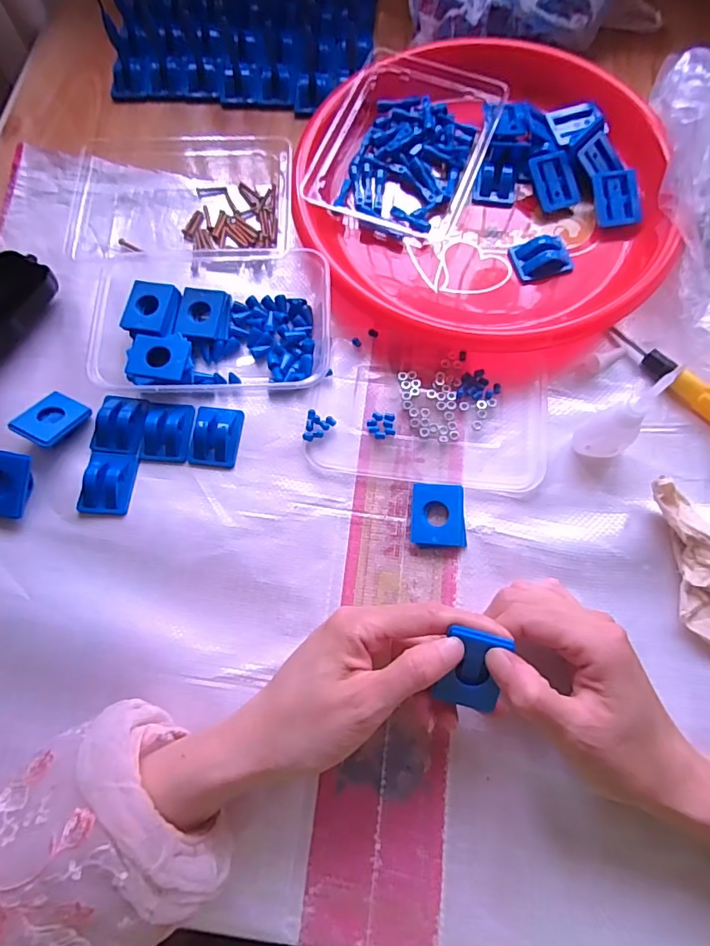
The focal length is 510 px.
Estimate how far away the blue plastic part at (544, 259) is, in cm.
40.2
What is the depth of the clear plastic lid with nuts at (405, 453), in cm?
37.0
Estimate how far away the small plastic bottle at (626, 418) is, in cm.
32.4
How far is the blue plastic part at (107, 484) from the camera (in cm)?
35.7
